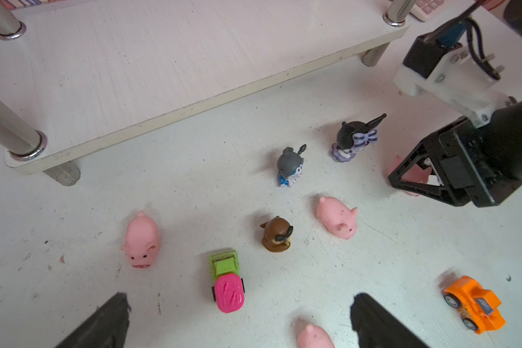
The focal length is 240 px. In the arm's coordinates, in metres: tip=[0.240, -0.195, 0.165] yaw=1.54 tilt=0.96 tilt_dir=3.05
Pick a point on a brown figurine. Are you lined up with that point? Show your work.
Brown figurine: pixel (279, 228)
Spot straight below the gripper: (226, 308)
Offset right in the picture: about 0.047 m
Offset up in the picture: about 0.062 m
Picture right, in the arm's axes = (cos(yaw), sin(yaw)) = (cos(1.54), sin(1.54)) = (0.031, 1.000)
Picture up, in the arm's axes = (-sin(yaw), cos(yaw)) = (-1.000, 0.031)
Move = offset right * picture right + offset up * picture up = 0.047 * (0.031, 1.000) + 0.062 * (-1.000, 0.031) = (-0.061, 0.049) m
Target = tip + move = (0.240, -0.195) + (-0.061, 0.049) = (0.179, -0.146) m
Distance to move = sqrt((-0.061)^2 + 0.049^2) = 0.078 m
Lined up (within 0.02 m)? 0.078 >= 0.02, so no
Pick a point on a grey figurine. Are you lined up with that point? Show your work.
Grey figurine: pixel (291, 162)
Spot straight below the gripper: (226, 308)
Offset right in the picture: about 0.065 m
Offset up in the picture: about 0.130 m
Picture right, in the arm's axes = (cos(yaw), sin(yaw)) = (cos(1.54), sin(1.54)) = (0.031, 1.000)
Picture up, in the arm's axes = (-sin(yaw), cos(yaw)) = (-1.000, 0.031)
Move = offset right * picture right + offset up * picture up = 0.065 * (0.031, 1.000) + 0.130 * (-1.000, 0.031) = (-0.128, 0.069) m
Target = tip + move = (0.240, -0.195) + (-0.128, 0.069) = (0.112, -0.126) m
Distance to move = sqrt((-0.128)^2 + 0.069^2) = 0.145 m
Lined up (within 0.02 m)? 0.145 >= 0.02, so no
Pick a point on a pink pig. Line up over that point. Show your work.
Pink pig: pixel (140, 247)
Spot straight below the gripper: (226, 308)
Offset right in the picture: about -0.084 m
Offset up in the picture: about 0.047 m
Picture right, in the arm's axes = (cos(yaw), sin(yaw)) = (cos(1.54), sin(1.54)) = (0.031, 1.000)
Picture up, in the arm's axes = (-sin(yaw), cos(yaw)) = (-1.000, 0.031)
Move = offset right * picture right + offset up * picture up = -0.084 * (0.031, 1.000) + 0.047 * (-1.000, 0.031) = (-0.050, -0.083) m
Target = tip + move = (0.240, -0.195) + (-0.050, -0.083) = (0.190, -0.278) m
Distance to move = sqrt((-0.050)^2 + (-0.083)^2) = 0.097 m
Lined up already (within 0.02 m)? 0.097 >= 0.02, so no
